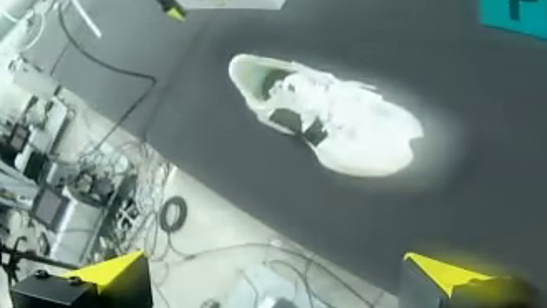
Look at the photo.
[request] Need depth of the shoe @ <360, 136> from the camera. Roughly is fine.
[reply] around 40cm
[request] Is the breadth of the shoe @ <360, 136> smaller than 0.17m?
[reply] yep
